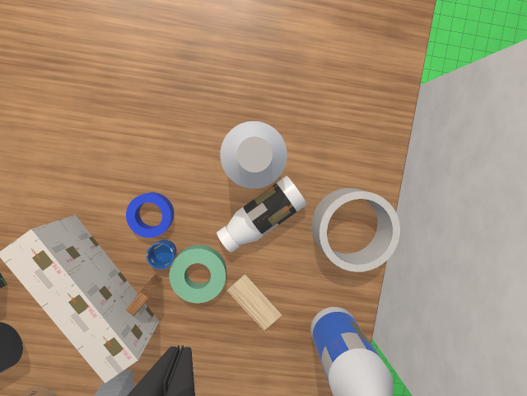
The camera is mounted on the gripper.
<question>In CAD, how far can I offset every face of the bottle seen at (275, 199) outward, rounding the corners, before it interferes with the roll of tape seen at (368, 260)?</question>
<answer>17mm.</answer>
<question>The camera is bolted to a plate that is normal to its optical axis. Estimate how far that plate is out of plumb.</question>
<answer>83 deg.</answer>
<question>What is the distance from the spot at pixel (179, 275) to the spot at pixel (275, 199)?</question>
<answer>149mm.</answer>
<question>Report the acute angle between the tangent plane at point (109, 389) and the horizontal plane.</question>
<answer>90 deg.</answer>
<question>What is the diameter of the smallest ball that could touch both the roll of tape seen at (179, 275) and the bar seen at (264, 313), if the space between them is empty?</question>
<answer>8mm.</answer>
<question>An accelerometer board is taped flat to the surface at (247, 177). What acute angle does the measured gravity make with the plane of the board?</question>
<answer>35 deg.</answer>
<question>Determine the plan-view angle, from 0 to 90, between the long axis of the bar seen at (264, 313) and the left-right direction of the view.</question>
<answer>49 deg.</answer>
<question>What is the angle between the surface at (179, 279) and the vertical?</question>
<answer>90 deg.</answer>
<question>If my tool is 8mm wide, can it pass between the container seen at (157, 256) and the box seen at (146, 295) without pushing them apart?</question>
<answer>Yes.</answer>
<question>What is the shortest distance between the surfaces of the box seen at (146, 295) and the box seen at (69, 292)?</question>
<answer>9mm.</answer>
